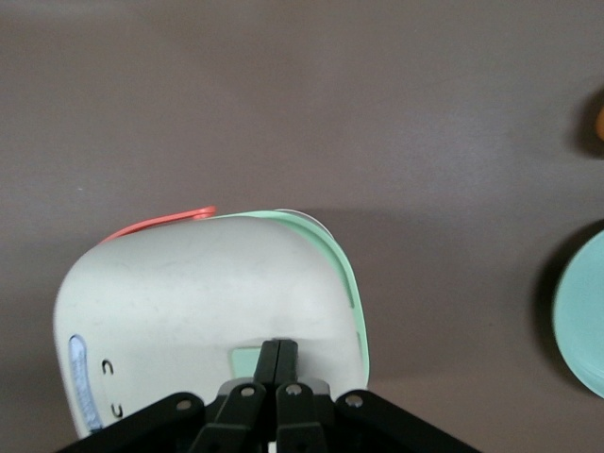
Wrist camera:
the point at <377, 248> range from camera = 38 centimeters
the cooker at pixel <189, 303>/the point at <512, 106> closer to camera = the cooker at pixel <189, 303>
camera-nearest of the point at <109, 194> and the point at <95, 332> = the point at <95, 332>
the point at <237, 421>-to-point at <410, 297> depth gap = 29 centimeters
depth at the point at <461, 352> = 39 centimeters
